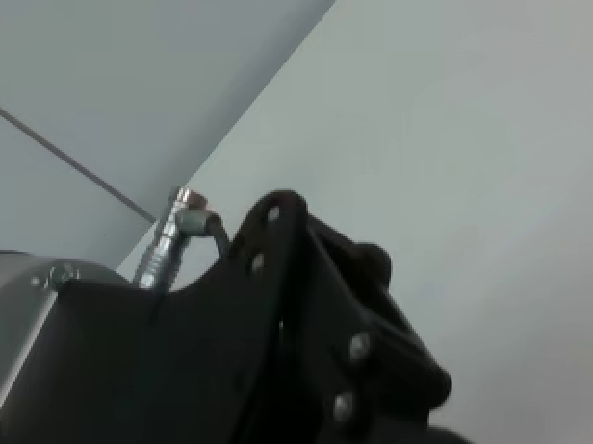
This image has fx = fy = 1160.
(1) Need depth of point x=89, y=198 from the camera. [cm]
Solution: 77.5 centimetres.
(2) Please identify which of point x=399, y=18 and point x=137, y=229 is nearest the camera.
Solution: Point x=399, y=18.
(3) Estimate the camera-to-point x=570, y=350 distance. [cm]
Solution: 46.8 centimetres.
